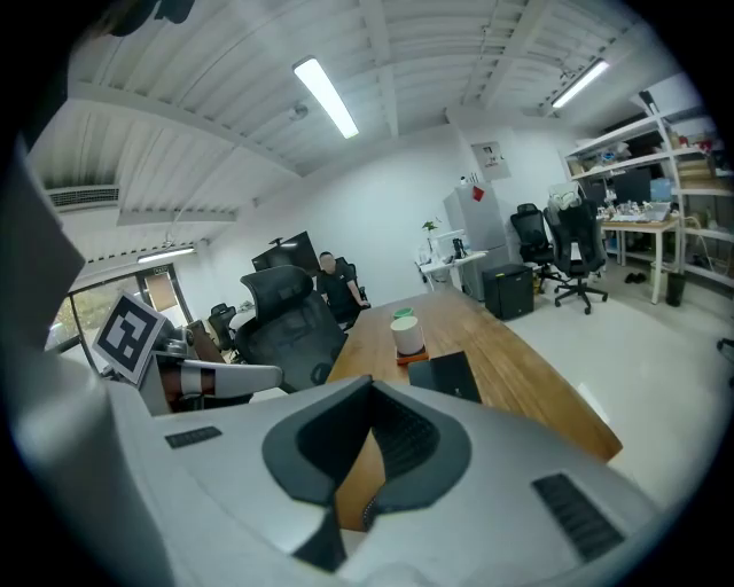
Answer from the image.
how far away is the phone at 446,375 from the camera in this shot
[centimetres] 27.8 cm
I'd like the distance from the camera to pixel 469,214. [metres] 1.691 m
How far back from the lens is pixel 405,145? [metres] 1.998 m
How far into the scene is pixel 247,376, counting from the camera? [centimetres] 13.4 cm
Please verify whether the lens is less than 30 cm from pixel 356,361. no
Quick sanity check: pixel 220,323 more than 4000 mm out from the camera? no
